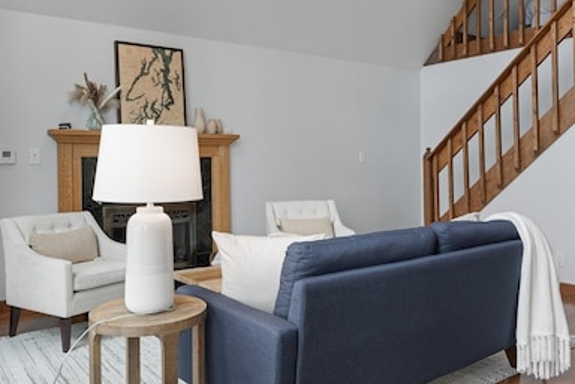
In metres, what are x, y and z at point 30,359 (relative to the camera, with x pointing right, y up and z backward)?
(-1.48, -0.96, -3.20)

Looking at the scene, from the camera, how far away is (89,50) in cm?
449

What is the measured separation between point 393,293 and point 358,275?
0.68ft

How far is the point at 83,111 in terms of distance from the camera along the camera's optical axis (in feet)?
14.7

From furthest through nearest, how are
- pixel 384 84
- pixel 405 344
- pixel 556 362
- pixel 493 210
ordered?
pixel 384 84 → pixel 493 210 → pixel 556 362 → pixel 405 344

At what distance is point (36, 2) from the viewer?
4.17 m

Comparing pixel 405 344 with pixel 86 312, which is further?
pixel 86 312

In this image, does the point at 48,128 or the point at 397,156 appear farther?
the point at 397,156

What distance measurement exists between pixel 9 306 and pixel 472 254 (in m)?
3.11

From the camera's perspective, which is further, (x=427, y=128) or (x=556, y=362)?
(x=427, y=128)

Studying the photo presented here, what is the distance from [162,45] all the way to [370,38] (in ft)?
7.63

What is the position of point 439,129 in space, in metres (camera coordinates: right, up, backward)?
(1.88, 0.77, -6.57)

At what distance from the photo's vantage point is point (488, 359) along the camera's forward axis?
310 cm

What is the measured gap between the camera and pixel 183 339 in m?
2.44

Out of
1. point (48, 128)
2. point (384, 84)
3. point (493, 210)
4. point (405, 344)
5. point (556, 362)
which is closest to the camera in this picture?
point (405, 344)

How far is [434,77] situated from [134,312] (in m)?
5.46

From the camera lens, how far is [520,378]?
9.22 feet

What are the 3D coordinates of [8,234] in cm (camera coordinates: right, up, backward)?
(-183, -27, -358)

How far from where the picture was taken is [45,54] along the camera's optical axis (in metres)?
4.30

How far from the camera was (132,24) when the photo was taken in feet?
15.3

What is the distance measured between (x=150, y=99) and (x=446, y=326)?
332 centimetres

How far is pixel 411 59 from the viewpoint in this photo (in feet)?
21.2

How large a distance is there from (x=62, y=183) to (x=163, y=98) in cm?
114
